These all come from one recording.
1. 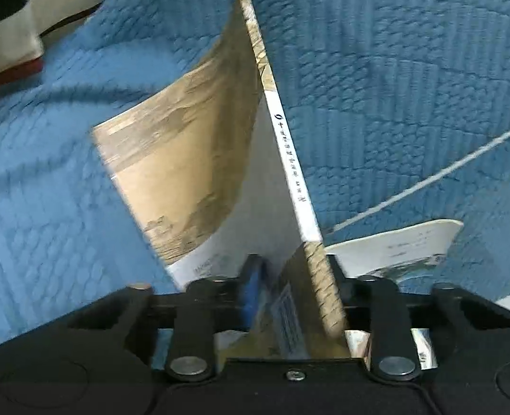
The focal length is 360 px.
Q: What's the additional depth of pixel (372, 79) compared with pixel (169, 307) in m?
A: 0.217
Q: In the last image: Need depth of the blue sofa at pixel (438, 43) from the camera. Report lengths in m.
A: 0.272
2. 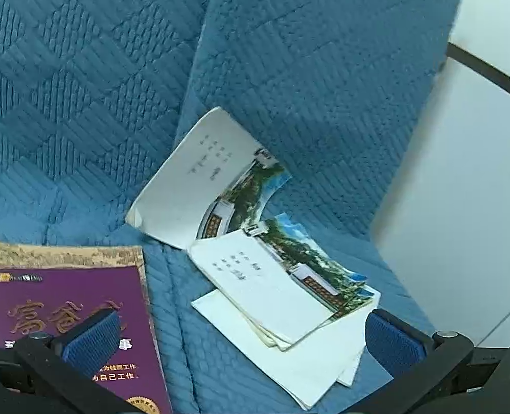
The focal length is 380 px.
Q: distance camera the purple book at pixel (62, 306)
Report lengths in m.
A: 0.323
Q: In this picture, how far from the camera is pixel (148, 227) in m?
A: 0.473
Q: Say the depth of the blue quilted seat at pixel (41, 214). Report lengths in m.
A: 0.453
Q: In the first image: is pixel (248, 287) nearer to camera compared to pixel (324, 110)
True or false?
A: true
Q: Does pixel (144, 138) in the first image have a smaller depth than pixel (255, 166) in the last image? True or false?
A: true
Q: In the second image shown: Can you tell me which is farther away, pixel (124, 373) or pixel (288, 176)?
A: pixel (288, 176)
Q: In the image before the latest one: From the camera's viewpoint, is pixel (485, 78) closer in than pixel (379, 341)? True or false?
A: false
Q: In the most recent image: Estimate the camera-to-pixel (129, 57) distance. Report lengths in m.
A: 0.430
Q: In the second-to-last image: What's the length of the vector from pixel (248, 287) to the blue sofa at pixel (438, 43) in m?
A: 0.294
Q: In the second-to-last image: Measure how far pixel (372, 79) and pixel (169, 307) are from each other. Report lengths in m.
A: 0.296
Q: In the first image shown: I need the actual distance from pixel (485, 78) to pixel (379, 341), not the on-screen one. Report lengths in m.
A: 0.330
